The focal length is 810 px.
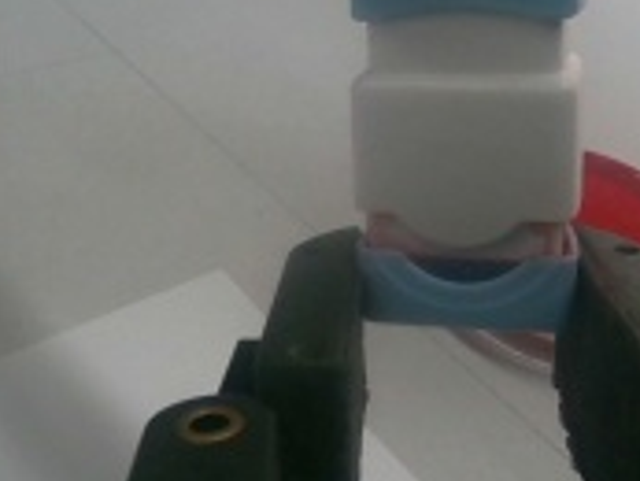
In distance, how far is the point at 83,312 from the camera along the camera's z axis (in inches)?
7.31

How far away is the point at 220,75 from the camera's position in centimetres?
27.0

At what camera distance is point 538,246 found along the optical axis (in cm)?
8.8

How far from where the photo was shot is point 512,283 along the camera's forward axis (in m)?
0.088

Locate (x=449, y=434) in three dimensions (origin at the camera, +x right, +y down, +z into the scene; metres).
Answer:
(0.028, 0.041, 0.169)

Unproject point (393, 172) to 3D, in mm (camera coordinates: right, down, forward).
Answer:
(8, -7, 86)

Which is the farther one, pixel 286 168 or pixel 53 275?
pixel 286 168

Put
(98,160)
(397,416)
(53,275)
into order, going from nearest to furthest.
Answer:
(397,416), (53,275), (98,160)

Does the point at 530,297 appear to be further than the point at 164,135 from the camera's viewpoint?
No

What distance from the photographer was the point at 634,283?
0.275ft

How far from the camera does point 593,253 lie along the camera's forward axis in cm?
9.1

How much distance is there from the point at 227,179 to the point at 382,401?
0.085 m

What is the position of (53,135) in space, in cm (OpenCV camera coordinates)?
(-7.5, -3.0, 23.5)

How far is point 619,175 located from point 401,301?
155 millimetres

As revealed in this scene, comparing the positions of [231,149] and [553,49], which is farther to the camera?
[231,149]

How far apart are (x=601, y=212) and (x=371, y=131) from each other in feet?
0.487

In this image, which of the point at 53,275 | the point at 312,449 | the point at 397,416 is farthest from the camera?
the point at 53,275

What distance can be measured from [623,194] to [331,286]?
15.7 centimetres

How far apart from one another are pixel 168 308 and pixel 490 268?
11.5 centimetres

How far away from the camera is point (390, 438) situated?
0.550 feet

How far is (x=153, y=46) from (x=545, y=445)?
18.6 centimetres

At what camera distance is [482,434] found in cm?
17.0

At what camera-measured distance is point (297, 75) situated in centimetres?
27.4
